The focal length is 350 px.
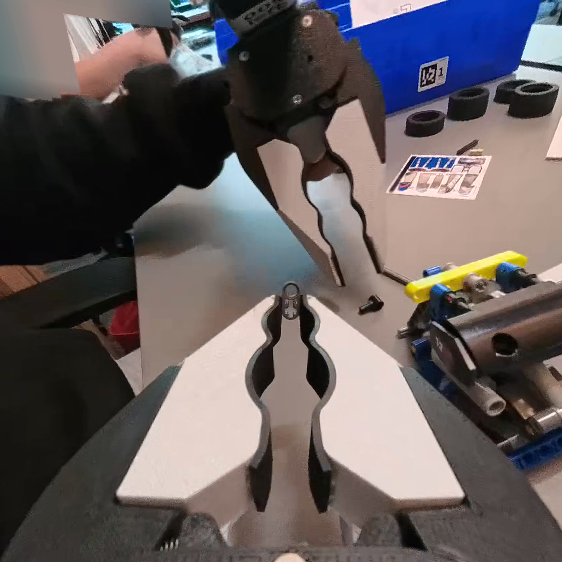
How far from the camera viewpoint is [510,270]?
6.00 inches

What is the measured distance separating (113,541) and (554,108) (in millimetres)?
543

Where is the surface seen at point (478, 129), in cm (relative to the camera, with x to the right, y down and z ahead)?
(22.2, -16.2, 41.7)

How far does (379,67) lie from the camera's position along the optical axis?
0.473 m

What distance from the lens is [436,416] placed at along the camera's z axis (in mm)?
75

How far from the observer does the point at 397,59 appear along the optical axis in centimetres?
47.4

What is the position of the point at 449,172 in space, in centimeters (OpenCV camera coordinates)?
(16.5, -10.0, 35.9)

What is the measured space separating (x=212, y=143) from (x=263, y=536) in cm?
29.3

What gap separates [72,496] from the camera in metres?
0.059

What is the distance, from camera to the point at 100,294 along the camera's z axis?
392mm

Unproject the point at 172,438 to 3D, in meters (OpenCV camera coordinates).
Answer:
(-0.022, 0.034, 0.070)

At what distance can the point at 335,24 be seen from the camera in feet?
0.745

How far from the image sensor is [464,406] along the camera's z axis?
0.162 m

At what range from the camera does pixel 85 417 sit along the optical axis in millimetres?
224
